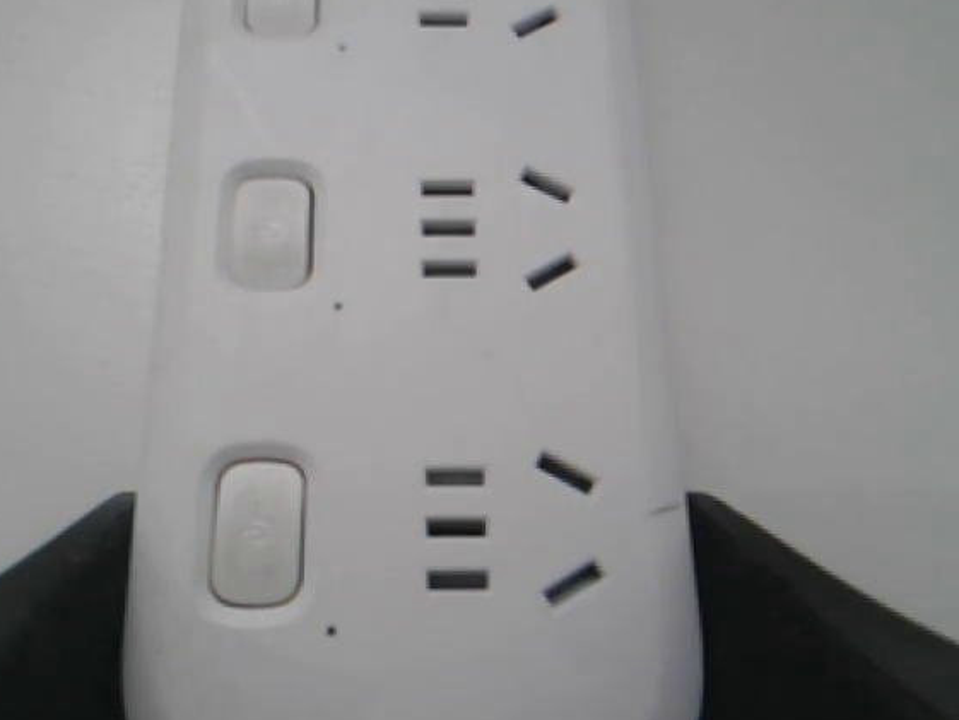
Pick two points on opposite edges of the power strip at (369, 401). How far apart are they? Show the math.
Real size ~ 7.2 cm
Opposite edges: (149, 401), (670, 401)
Apparent size = 670 - 149 = 521 px
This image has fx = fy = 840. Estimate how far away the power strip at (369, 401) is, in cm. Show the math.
Depth = focal length * real size / apparent size = 840 * 7.2 / 521 = 11.6 cm
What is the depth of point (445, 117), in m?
0.129
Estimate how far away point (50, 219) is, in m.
0.146
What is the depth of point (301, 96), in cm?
13.0
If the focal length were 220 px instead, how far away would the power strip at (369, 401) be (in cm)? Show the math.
Depth = focal length * real size / apparent size = 220 * 7.2 / 521 = 3.0 cm
